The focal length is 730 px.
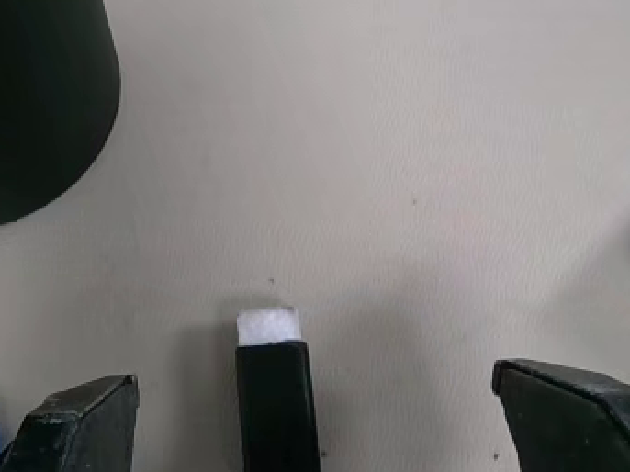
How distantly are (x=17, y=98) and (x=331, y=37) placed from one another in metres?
0.068

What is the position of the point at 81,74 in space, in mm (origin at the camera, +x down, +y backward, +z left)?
(-28, -124, 40)

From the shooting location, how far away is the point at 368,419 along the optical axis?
12.1 centimetres

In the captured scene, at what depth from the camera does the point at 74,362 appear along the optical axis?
0.124 m

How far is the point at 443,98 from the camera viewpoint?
149 millimetres

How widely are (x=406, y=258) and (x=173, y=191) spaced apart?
46 mm

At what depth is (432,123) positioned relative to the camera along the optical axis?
0.482ft

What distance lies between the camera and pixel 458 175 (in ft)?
0.467

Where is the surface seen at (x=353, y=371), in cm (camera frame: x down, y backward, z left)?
(2.4, -12.5, -0.7)

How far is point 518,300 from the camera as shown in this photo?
0.435 ft

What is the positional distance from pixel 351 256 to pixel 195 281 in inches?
1.14

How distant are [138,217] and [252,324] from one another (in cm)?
3.1

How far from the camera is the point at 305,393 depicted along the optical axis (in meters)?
0.119

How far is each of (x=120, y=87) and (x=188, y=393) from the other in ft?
0.215

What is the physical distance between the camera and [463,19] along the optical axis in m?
0.155

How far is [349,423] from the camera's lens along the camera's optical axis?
0.121 meters

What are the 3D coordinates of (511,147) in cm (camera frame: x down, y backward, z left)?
(-1.6, -14.4, -3.7)

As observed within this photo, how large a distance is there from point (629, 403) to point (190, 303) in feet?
0.250
